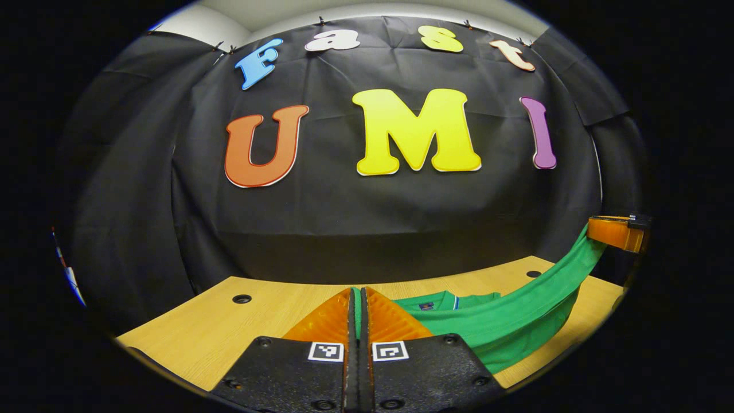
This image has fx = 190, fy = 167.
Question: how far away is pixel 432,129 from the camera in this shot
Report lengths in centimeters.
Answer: 42.7 centimeters

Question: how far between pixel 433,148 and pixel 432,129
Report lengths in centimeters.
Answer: 6.5 centimeters

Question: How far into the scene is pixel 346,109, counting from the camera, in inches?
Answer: 17.8 inches

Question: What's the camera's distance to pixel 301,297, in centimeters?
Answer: 40.3 centimeters

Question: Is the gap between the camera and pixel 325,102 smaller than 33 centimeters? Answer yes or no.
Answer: no

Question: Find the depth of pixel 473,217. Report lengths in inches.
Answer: 16.7 inches

